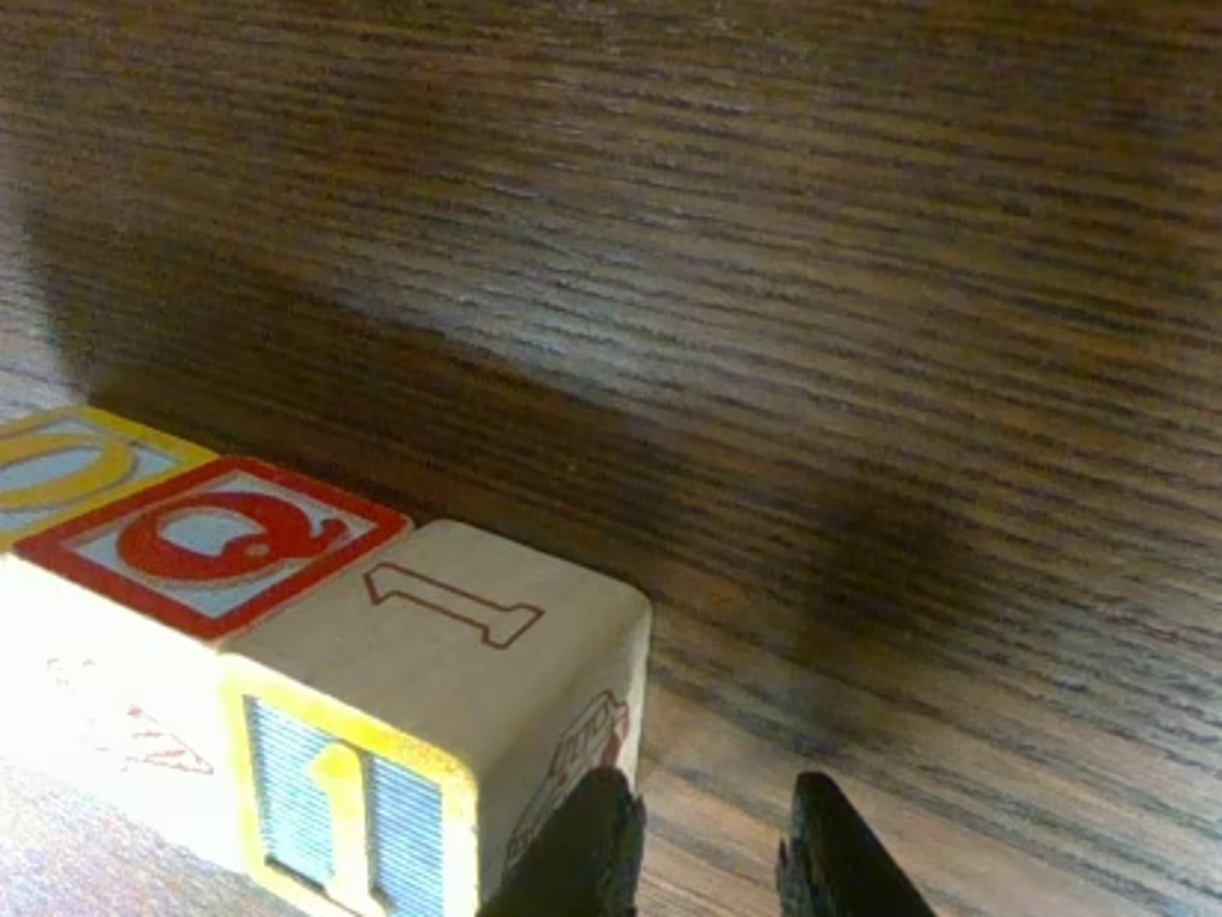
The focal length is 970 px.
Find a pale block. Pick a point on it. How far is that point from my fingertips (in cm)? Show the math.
Where the fingertips would meet: pixel (701, 819), depth ≈ 9.5 cm
Pale block: pixel (437, 687), depth ≈ 8.6 cm
Ahead = object depth − fingertip depth = 8.6 − 9.5 = -0.9 cm
Right of the fingertips ≈ -2.4 cm
Down from the fingertips ≈ -1.5 cm
Straight-line distance = √(ahead² + right² + down²) = √((-0.9)² + (-2.4)² + (-1.5)²) = 3.0 cm
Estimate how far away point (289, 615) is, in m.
0.09
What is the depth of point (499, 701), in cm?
8.5
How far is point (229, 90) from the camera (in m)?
0.10
